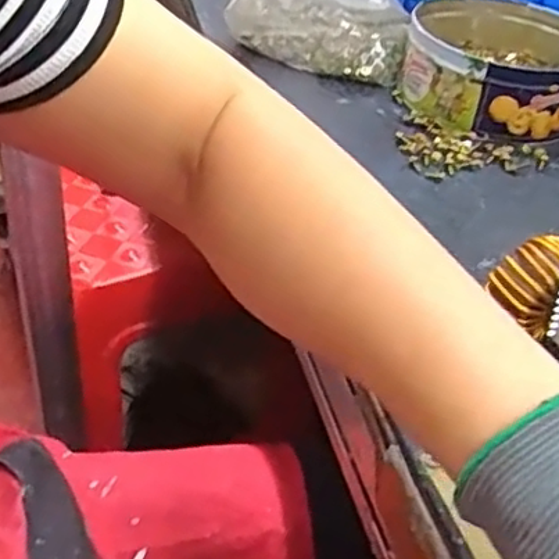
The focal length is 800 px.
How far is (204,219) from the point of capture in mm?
331

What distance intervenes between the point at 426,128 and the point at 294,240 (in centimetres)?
31.8

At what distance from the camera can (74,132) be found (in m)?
0.333

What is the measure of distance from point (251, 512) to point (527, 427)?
29.7 cm

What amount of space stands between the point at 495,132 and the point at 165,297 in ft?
1.542

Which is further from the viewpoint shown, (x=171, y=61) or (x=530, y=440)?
(x=171, y=61)

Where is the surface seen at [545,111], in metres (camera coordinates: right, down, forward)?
(0.194, -0.122, 0.569)

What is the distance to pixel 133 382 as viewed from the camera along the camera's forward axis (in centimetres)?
92.8

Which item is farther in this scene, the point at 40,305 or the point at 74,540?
the point at 40,305

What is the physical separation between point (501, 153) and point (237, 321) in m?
0.474

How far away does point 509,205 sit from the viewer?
20.58 inches

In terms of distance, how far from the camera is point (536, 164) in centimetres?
55.8

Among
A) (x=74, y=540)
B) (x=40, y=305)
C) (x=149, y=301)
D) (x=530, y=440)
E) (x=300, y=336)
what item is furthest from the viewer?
(x=149, y=301)

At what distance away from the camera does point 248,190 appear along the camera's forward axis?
0.315m

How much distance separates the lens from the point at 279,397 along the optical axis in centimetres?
99.6

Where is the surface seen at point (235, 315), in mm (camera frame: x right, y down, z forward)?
(-53, 43, 960)

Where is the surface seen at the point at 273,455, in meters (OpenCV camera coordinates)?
(-0.003, 0.117, 0.536)

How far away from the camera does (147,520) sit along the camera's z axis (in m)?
0.476

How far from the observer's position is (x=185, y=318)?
94.8 cm

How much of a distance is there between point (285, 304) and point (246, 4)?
425mm

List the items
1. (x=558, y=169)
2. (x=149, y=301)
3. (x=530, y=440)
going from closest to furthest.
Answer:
(x=530, y=440) → (x=558, y=169) → (x=149, y=301)

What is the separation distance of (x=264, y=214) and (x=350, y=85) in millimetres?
370
